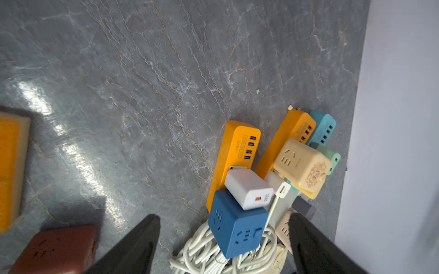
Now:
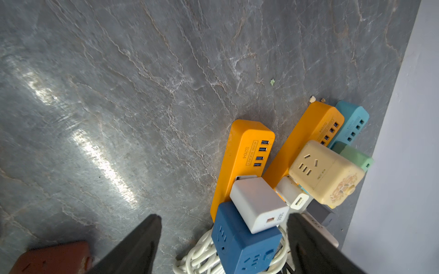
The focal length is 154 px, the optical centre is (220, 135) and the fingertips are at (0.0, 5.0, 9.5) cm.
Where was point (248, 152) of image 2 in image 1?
[239, 145]
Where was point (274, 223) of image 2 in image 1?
[261, 203]
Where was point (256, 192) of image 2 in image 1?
[246, 177]
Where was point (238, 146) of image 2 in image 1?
[231, 140]
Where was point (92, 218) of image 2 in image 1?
[103, 202]
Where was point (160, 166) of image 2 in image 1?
[166, 156]
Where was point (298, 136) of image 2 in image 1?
[280, 137]
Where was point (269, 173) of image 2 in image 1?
[257, 169]
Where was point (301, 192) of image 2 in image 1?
[284, 181]
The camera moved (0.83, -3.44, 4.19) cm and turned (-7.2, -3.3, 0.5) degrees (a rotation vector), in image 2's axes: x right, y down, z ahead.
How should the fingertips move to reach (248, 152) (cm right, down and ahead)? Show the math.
In image 1: (239, 145)
Lens distortion: small
Corrected for the turn = (239, 145) rotated by (7.2, 3.3, -0.5) degrees = (248, 125)
Shift in y = 125 − 152 = -27 px
Pixels from centre = 125 − 135 = -10 px
Depth = (focal length × move down − pixels from centre × move ahead) ÷ shift = (154 × (-3.44) − (-10) × 4.19) ÷ (-27) = (-529.76 − (-41.9)) ÷ (-27) = -487.86 ÷ (-27) = 18.1 cm
Right of the camera = (x − centre x) × depth ÷ focal length = (248 − 220) × 18.1 ÷ 154 = 3.3 cm
Down from the camera = (y − centre y) × depth ÷ focal length = (152 − 135) × 18.1 ÷ 154 = 2.0 cm
From the fingertips = (right, down, depth) − fingertips = (3.3, 2.0, 18.1) − (0.0, 5.0, 9.5) = (3.3, -3.0, 8.6) cm
Between the fingers? no
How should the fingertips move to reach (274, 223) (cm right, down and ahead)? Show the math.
In image 1: (261, 203)
Lens distortion: small
Corrected for the turn = (261, 203) rotated by (7.2, 3.3, -0.5) degrees = (269, 182)
Shift in y = 182 − 223 = -41 px
Pixels from centre = 182 − 135 = 47 px
Depth = (focal length × move down − pixels from centre × move ahead) ÷ shift = (154 × (-3.44) − 47 × 4.19) ÷ (-41) = (-529.76 − 196.93) ÷ (-41) = -726.69 ÷ (-41) = 17.7 cm
Right of the camera ≈ 6.2 cm
Down from the camera ≈ 9.6 cm
From the fingertips = (right, down, depth) − fingertips = (6.2, 9.6, 17.7) − (0.0, 5.0, 9.5) = (6.2, 4.6, 8.2) cm
Between the fingers? no
